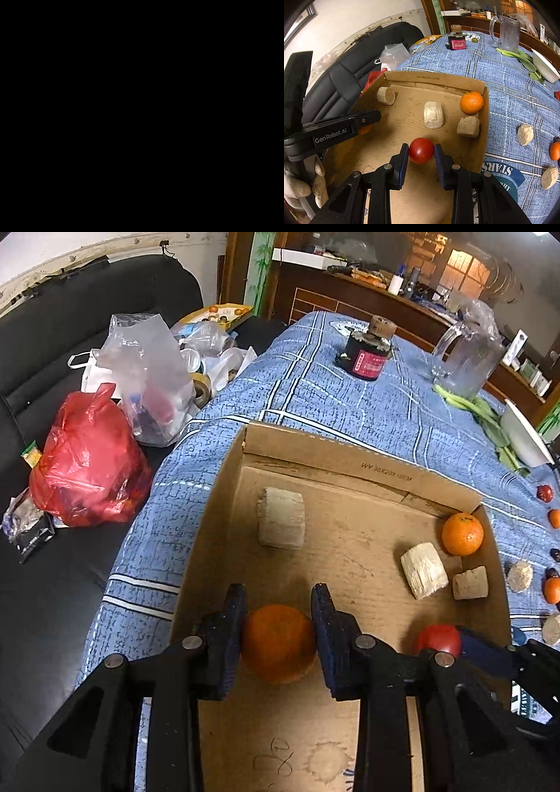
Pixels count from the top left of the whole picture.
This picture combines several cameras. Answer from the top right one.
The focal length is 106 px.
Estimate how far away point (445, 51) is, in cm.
27.0
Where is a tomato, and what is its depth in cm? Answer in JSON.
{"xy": [421, 150], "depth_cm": 10.9}
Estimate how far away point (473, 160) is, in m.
0.107
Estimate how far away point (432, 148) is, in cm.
11.5
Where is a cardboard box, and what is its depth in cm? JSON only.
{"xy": [485, 120], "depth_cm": 11.3}
